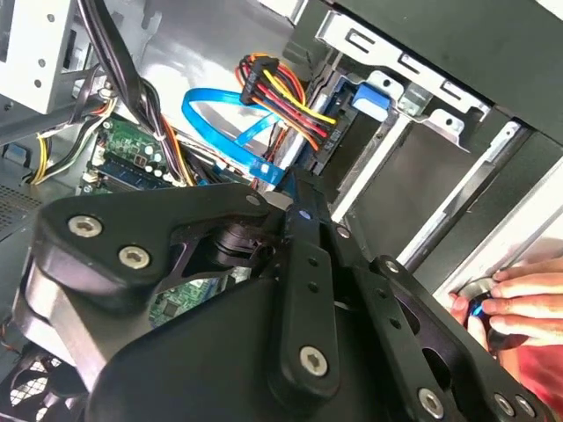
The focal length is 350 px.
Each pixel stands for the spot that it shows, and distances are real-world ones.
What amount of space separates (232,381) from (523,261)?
0.427 metres

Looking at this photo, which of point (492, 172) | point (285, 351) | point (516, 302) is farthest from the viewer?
point (516, 302)

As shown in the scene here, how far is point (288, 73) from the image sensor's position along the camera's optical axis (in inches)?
8.16

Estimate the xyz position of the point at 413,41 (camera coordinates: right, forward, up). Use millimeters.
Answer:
(53, 138, 67)

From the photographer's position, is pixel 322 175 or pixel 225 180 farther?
pixel 225 180

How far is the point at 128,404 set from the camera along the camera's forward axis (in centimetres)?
5.0

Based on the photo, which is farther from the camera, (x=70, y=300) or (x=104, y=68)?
(x=104, y=68)

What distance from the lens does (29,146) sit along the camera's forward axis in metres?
0.338

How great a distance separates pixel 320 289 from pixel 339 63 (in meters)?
0.134

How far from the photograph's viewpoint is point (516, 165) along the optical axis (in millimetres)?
156

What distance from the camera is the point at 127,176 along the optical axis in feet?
1.043

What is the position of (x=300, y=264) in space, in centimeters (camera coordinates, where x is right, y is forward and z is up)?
(0.5, 8.8, -1.4)

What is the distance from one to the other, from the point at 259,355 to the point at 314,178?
10.1 centimetres

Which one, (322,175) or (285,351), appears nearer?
(285,351)

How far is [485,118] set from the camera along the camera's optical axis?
0.506 ft

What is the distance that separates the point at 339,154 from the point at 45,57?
0.472 ft

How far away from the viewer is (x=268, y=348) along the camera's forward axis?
0.067m

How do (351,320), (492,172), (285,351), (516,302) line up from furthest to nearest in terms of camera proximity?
(516,302)
(492,172)
(351,320)
(285,351)

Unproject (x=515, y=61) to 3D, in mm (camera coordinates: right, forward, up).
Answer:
(95, 139, 60)

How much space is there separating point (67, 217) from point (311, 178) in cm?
10.5

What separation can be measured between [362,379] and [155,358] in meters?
0.042

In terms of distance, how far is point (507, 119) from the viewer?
152 mm

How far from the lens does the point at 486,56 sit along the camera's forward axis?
138mm
